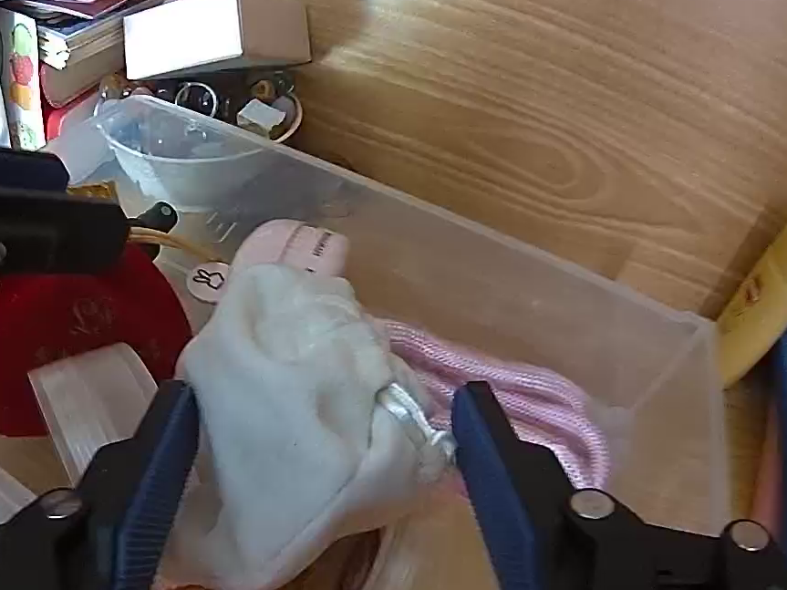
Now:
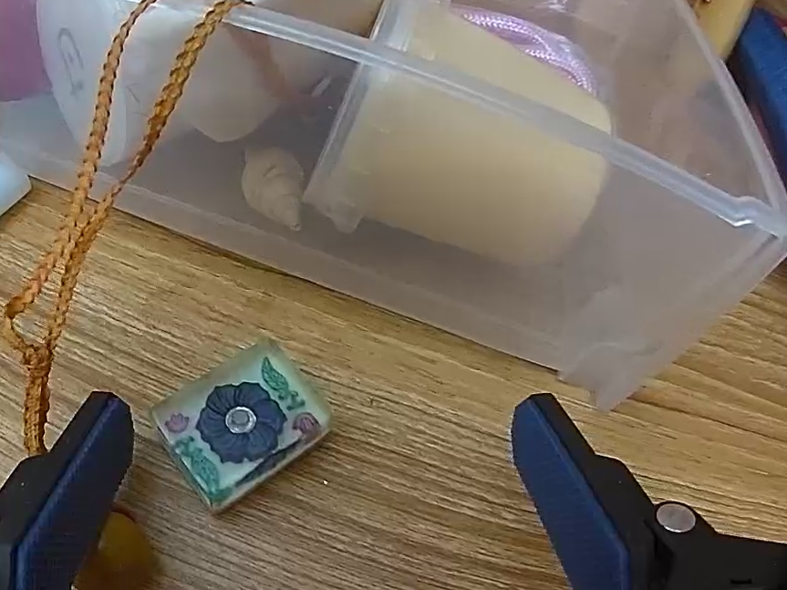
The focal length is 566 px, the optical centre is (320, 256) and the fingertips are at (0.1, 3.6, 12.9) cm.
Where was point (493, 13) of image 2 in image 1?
[521, 365]
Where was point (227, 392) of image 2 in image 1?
out of view
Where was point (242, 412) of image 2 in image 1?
out of view
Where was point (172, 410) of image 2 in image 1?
out of view
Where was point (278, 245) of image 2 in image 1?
out of view
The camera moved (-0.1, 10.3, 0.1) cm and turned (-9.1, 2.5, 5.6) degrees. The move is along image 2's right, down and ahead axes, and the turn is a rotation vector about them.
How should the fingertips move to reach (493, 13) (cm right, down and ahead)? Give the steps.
Same point in image 1: (521, 365)
Lens distortion: too large to triangulate
Depth by eye ≈ 21.8 cm
Right of the camera ≈ 7.4 cm
Down from the camera ≈ -10.4 cm
Offset = (right, down, depth) − fingertips = (7.4, -10.4, 21.8) − (0.1, 3.6, 12.9) = (7.3, -14.0, 8.9) cm
Between the fingers? no
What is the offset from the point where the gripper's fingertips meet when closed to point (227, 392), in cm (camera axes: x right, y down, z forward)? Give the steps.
Same point in image 1: out of view, so can't triangulate
Depth by eye ≈ 12.2 cm
Right of the camera = (x − centre x) × depth / focal length = (227 − 320) × 12.2 / 566 = -2.0 cm
Down from the camera = (y − centre y) × depth / focal length = (392 − 256) × 12.2 / 566 = 2.9 cm
Offset = (right, down, depth) − fingertips = (-2.0, 2.9, 12.2) − (0.1, 3.6, 12.9) = (-2.1, -0.7, -0.7) cm
Between the fingers? maybe
